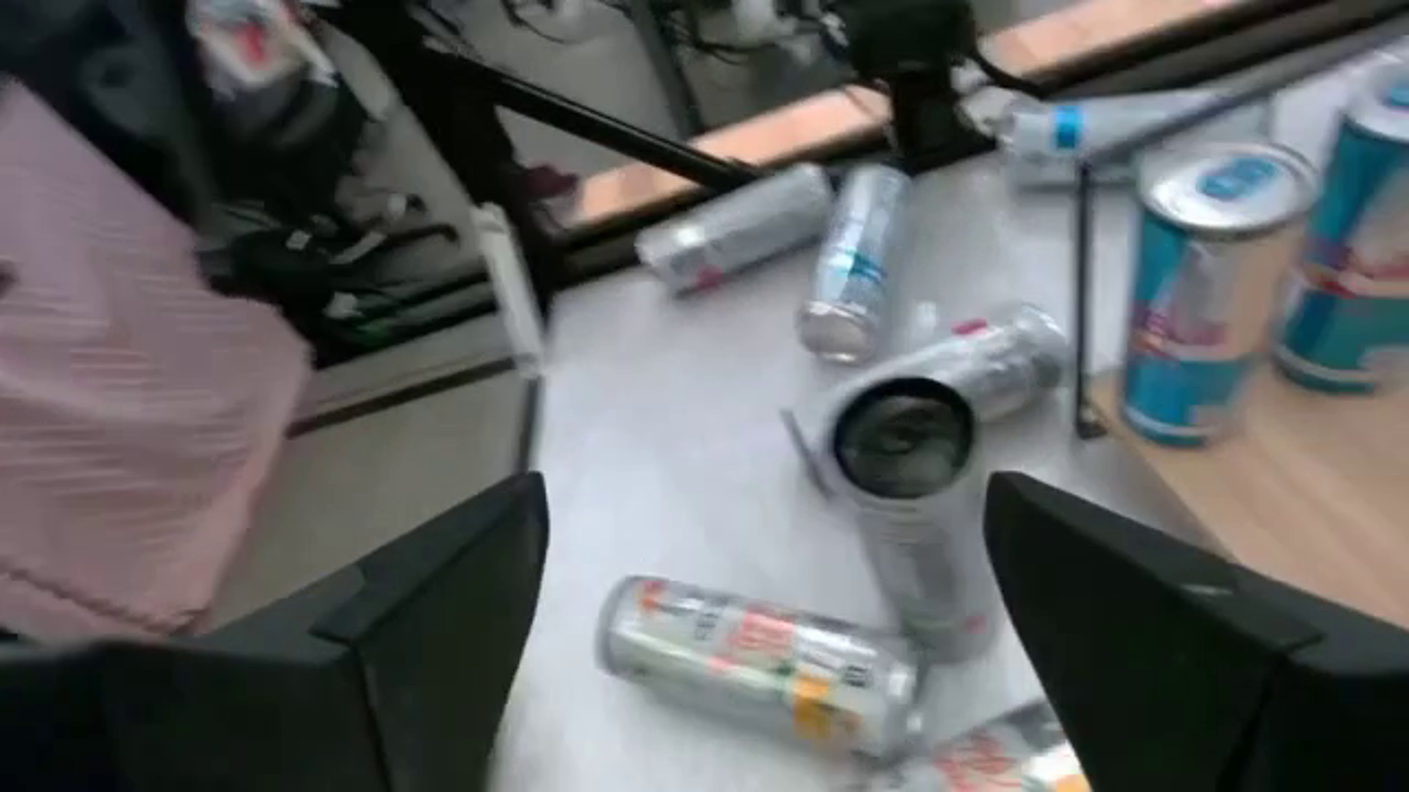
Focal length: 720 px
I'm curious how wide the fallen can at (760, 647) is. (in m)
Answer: The estimated width of the fallen can at (760, 647) is 0.056 meters.
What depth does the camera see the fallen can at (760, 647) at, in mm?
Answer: In this image, the depth of the fallen can at (760, 647) is roughly 329 millimeters.
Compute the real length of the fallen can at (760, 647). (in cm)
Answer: In real life, the fallen can at (760, 647) is about 16.1 centimeters long.
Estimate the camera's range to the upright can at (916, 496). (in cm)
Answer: From where the picture was taken, the upright can at (916, 496) is about 24.6 centimeters away.
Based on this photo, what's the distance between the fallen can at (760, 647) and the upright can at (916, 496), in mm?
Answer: The fallen can at (760, 647) and the upright can at (916, 496) sit about 126 millimeters from each other.
